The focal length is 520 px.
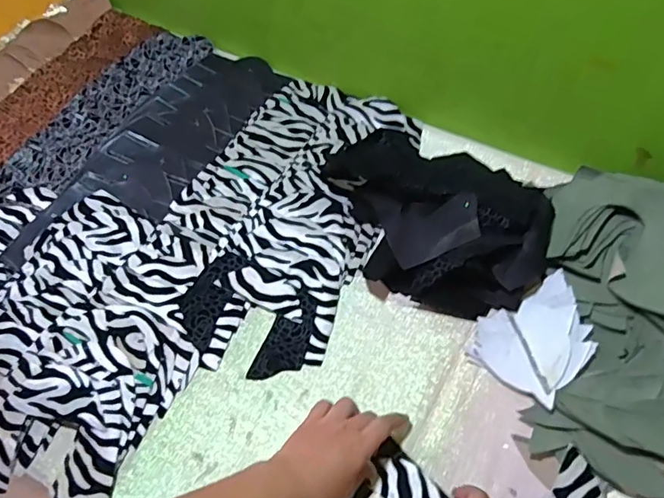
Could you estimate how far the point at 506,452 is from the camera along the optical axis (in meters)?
0.521

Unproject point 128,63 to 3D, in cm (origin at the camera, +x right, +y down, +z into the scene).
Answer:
(-32.4, -29.5, 79.6)

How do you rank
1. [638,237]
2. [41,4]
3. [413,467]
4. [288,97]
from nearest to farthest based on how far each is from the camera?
1. [413,467]
2. [638,237]
3. [288,97]
4. [41,4]

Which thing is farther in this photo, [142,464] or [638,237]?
[638,237]

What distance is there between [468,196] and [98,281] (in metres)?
0.436

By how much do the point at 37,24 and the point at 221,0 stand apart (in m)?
0.340

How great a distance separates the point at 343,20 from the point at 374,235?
0.308 m

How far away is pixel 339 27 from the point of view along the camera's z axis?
0.712 m

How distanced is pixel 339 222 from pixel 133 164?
28.9cm

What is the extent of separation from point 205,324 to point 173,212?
0.514 ft

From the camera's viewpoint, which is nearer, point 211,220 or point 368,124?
point 211,220

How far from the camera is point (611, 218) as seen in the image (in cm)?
59.1

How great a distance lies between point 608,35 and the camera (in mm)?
581

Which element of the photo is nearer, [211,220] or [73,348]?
[73,348]

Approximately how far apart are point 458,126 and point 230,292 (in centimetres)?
38.5

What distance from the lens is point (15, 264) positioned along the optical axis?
612 millimetres

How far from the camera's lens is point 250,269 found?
60.6 cm

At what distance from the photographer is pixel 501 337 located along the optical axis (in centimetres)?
56.3

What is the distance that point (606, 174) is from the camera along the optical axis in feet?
2.054

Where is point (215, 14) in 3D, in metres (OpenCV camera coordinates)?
(-0.184, -0.371, 0.795)

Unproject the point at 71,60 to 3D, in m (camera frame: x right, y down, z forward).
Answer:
(-0.423, -0.307, 0.812)

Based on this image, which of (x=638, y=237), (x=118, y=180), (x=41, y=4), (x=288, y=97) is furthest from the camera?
(x=41, y=4)

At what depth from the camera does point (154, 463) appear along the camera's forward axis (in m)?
0.523
